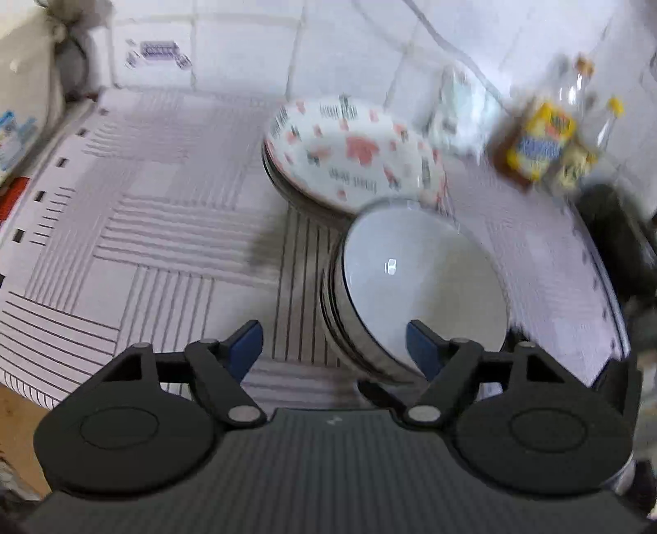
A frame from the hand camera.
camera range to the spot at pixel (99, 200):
9.9 inches
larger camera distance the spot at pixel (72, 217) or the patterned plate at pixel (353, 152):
the patterned plate at pixel (353, 152)
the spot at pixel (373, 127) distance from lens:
14.4 inches
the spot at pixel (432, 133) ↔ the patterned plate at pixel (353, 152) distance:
6.6 inches
